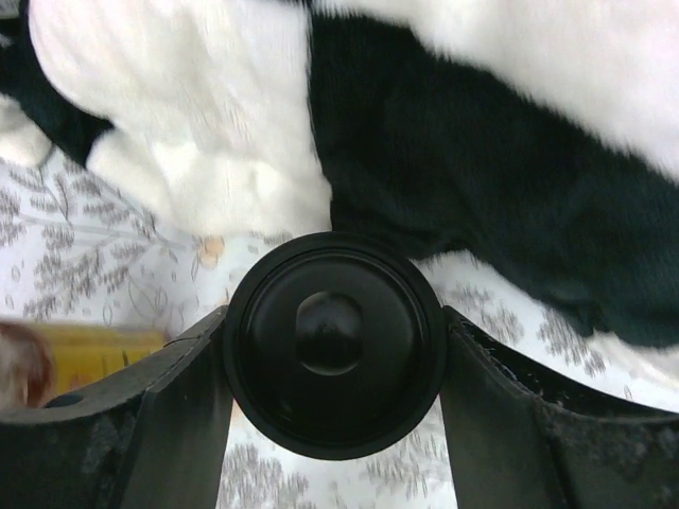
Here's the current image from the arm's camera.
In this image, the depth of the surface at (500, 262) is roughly 187 millimeters.
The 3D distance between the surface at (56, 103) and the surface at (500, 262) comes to 219 millimeters.
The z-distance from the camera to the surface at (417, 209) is 167 millimeters.
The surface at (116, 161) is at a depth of 239 millimeters.
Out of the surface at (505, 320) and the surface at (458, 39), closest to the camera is the surface at (458, 39).
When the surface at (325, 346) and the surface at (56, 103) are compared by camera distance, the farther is the surface at (56, 103).
